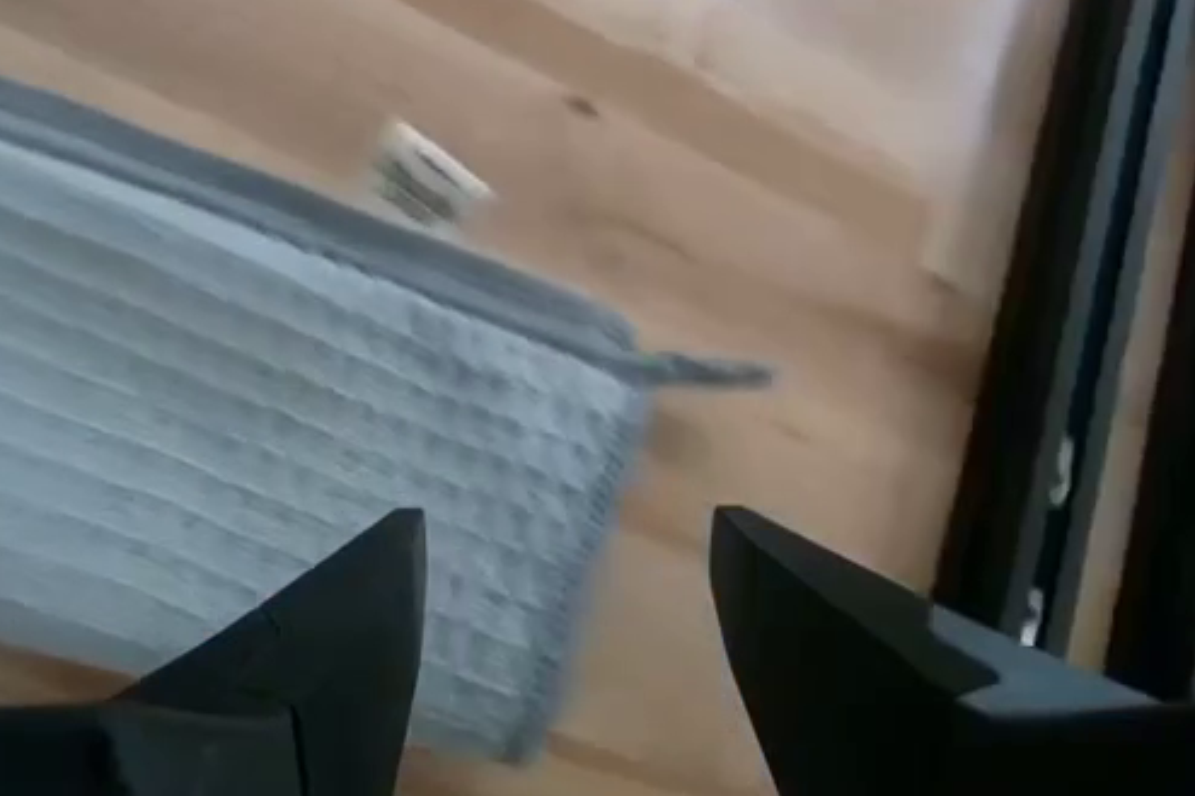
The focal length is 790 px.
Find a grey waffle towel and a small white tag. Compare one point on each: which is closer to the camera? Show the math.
Grey waffle towel: at (97, 368), depth ≈ 15.0 cm
Small white tag: at (426, 185), depth ≈ 17.1 cm
Depths: 15.0 < 17.1
Answer: grey waffle towel
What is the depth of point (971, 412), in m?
0.20
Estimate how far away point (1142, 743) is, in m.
0.04
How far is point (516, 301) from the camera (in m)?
0.17
